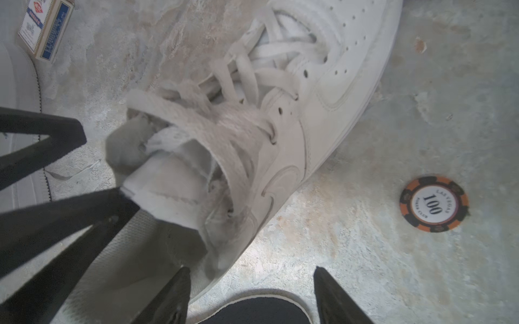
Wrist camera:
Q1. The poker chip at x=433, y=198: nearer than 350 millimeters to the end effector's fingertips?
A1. yes

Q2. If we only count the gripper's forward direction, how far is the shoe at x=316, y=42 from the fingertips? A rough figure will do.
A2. roughly 0.07 meters

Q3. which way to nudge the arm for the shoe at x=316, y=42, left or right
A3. right

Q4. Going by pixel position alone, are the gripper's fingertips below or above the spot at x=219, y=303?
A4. above

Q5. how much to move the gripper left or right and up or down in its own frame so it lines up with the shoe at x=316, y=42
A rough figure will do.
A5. 0.04 meters right / 0.10 meters up

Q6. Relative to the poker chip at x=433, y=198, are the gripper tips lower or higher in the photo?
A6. lower

